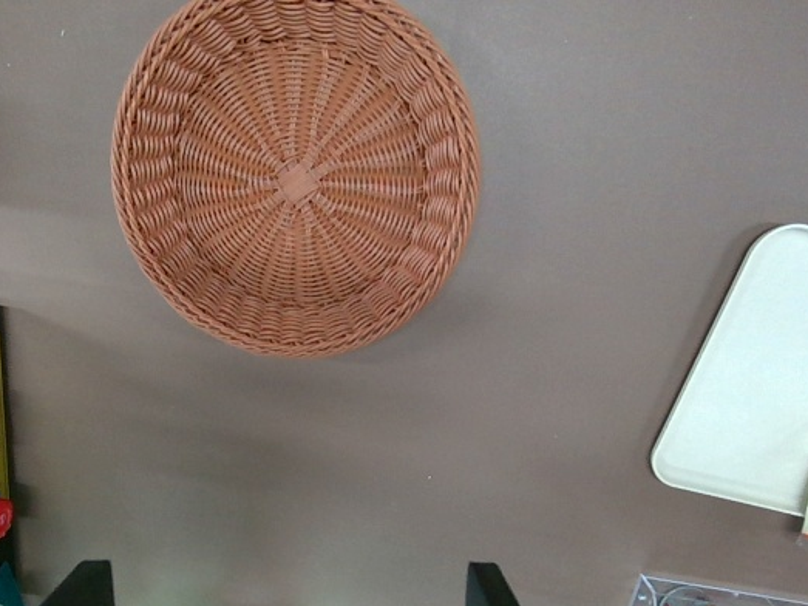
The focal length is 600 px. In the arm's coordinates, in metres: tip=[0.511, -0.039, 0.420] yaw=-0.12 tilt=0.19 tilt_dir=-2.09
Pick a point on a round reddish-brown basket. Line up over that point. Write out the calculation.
Round reddish-brown basket: pixel (295, 147)
Spot straight below the gripper: (355, 289)
Error right in the image ≈ -0.051 m
Error up in the image ≈ 0.121 m
Image right, in the arm's axes = (cos(yaw), sin(yaw)) = (cos(-0.12), sin(-0.12)) = (0.993, -0.120)
Image up, in the arm's axes = (-sin(yaw), cos(yaw)) = (0.120, 0.993)
Move = error right × image right + error up × image up = -0.051 × (0.993, -0.120) + 0.121 × (0.120, 0.993) = (-0.036, 0.126) m
Goal = tip + move = (0.511, -0.039) + (-0.036, 0.126) = (0.475, 0.087) m
Length of the move = √((-0.036)² + 0.126²) = 0.131 m
Lined up already (within 0.02 m)? 0.131 ≥ 0.02, so no
